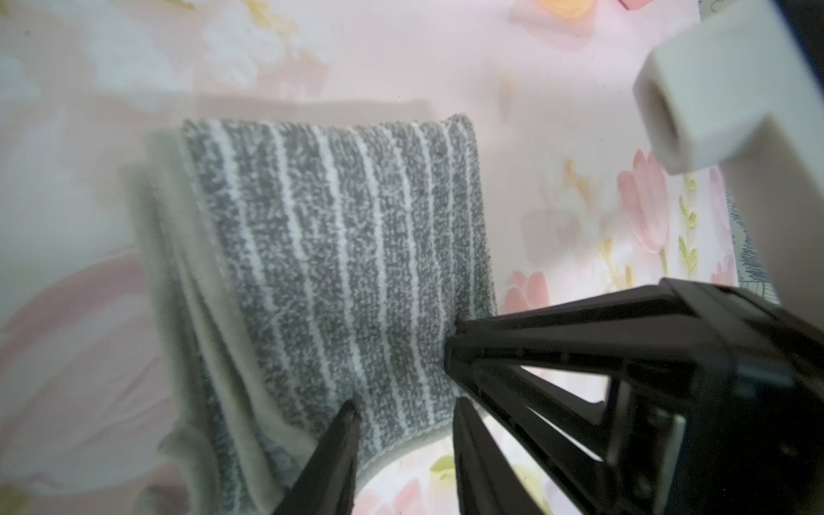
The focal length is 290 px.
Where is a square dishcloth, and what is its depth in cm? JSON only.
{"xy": [338, 268], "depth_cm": 10.1}
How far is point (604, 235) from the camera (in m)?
0.240
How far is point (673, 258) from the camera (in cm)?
30.6
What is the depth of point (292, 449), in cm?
9.9
